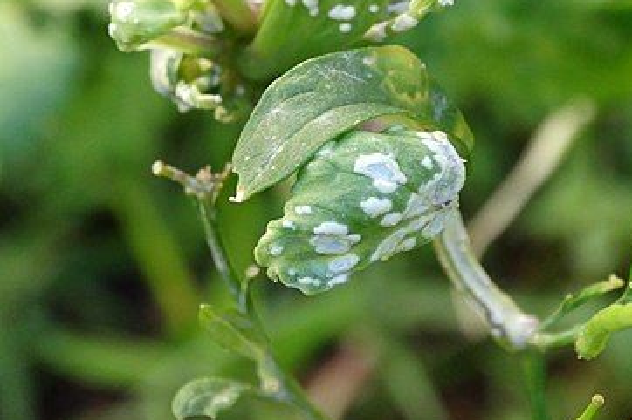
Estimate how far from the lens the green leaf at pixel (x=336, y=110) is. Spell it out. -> twenty-three centimetres
